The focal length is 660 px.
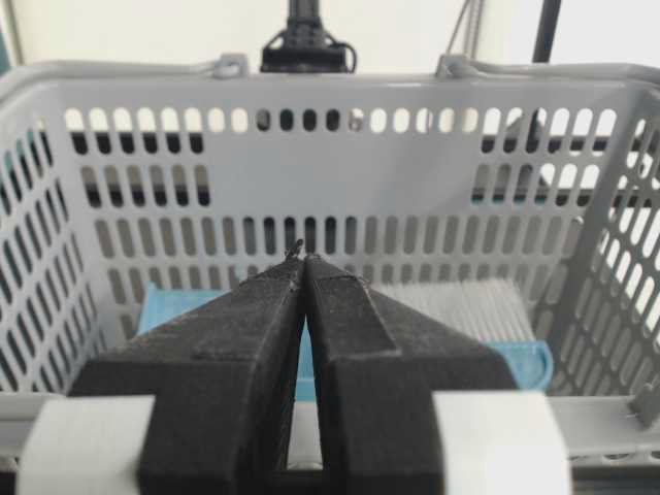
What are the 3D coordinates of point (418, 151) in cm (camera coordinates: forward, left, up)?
(40.8, -6.2, 5.7)

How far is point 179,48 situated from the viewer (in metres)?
1.285

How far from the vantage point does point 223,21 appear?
1256 millimetres

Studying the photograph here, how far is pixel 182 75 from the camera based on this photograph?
0.366 m

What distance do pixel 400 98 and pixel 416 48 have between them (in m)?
0.956

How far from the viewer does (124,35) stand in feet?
4.176

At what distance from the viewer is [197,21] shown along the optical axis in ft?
4.120

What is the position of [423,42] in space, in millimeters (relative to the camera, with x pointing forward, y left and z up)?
(1268, -204, 388)

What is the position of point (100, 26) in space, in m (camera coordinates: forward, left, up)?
(1.264, 0.420, 0.419)

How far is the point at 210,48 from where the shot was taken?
4.215 feet

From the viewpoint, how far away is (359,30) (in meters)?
1.253

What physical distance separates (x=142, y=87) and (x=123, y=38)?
0.999 m

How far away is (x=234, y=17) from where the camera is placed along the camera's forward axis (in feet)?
4.109

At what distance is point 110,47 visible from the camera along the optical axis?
4.220 ft
